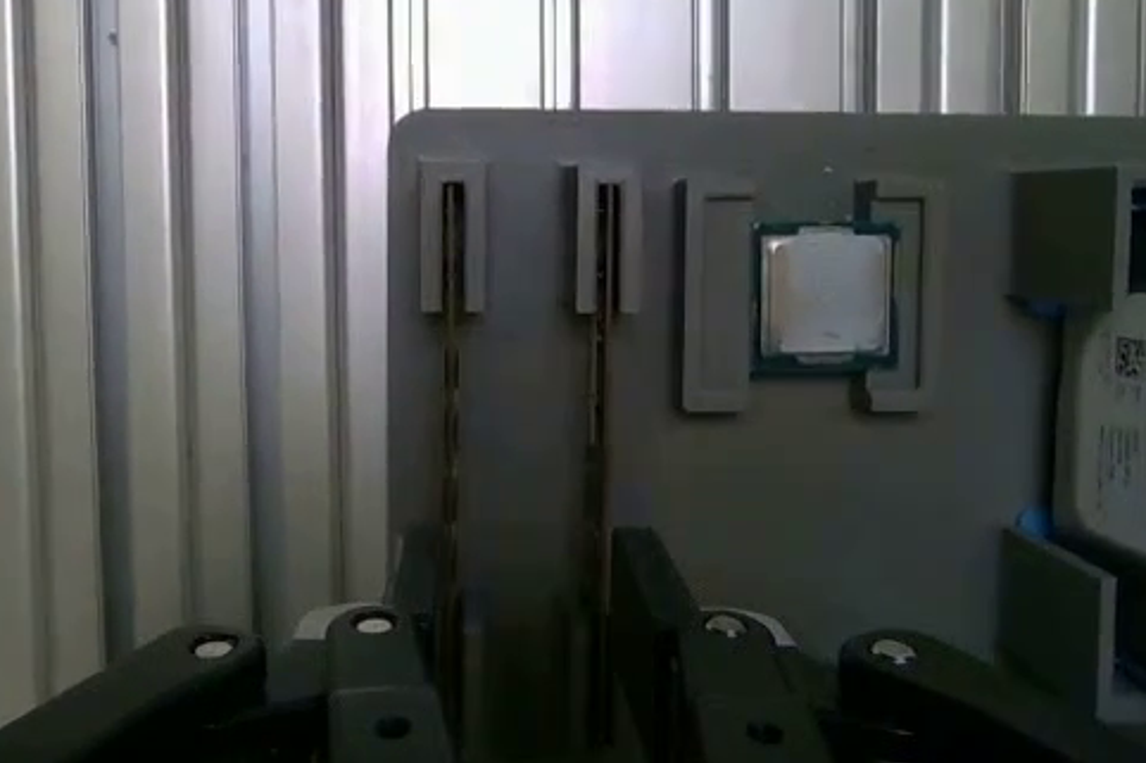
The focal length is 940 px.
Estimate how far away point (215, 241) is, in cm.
24.2
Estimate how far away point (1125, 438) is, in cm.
21.3
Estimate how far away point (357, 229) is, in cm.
24.2
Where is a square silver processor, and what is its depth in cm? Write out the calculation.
Position in the image: (828, 276)
Edges: (824, 360), (827, 227)
Apparent size = √((827 − 824)² + (360 − 227)²) = 133 px
Actual size ≈ 3.2 cm
Distance from the camera = focal length × actual size / apparent size = 940 × 3.2 / 133 = 22.6 cm
